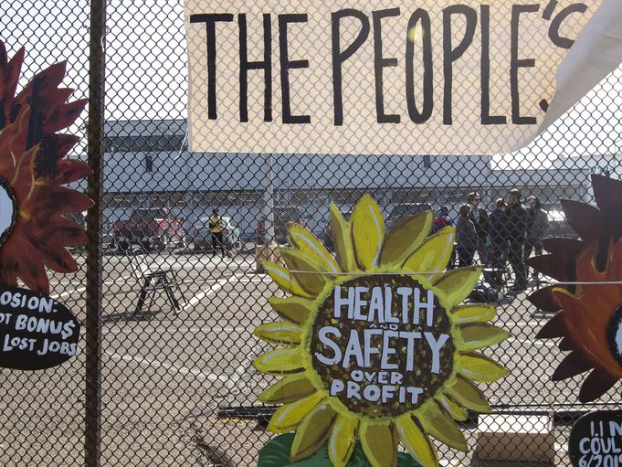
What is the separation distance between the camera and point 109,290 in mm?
17031

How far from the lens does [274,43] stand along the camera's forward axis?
4.04m

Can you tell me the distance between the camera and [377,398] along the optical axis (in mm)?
3807

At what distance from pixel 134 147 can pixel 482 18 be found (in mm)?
1736

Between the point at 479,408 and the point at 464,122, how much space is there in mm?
1257

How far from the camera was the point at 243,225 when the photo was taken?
16.1 feet

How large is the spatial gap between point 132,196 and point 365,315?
4.64ft

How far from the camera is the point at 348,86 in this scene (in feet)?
13.2

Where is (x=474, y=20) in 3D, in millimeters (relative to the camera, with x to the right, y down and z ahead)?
(731, -952, 4005)

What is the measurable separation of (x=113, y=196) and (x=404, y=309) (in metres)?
1.52

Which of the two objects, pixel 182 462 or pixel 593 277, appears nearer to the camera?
pixel 593 277

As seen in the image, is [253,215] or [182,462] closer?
[253,215]

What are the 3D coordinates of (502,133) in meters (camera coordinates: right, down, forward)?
(0.86, -0.45, 4.02)

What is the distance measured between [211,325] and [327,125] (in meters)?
9.71

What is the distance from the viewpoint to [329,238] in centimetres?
492

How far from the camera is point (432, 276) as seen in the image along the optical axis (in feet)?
12.4

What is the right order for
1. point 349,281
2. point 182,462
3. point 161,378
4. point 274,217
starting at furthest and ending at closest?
point 161,378 → point 182,462 → point 274,217 → point 349,281

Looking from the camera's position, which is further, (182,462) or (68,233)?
(182,462)

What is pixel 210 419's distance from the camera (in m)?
7.23

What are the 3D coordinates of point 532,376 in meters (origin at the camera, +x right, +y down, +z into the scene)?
(2.21, 1.43, 8.93)

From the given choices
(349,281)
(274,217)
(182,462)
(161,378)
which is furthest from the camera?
(161,378)

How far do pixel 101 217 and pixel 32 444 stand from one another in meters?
3.32

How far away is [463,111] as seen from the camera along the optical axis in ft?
13.2
